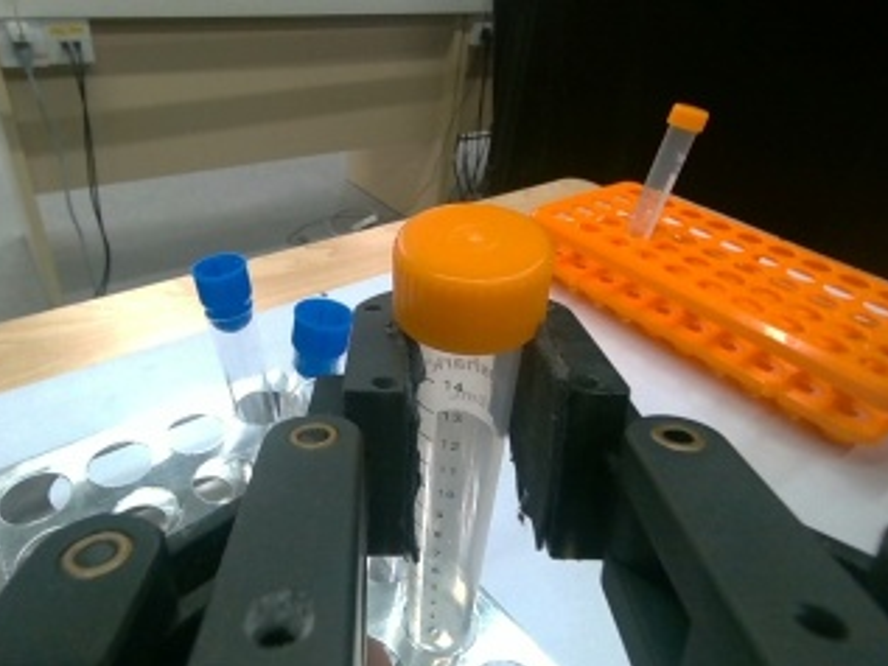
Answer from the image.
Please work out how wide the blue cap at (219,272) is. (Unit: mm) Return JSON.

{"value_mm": 14}

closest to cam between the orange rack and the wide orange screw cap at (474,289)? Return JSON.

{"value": "wide orange screw cap"}

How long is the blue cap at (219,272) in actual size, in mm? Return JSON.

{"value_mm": 22}

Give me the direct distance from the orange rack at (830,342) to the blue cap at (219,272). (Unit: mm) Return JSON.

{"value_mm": 314}

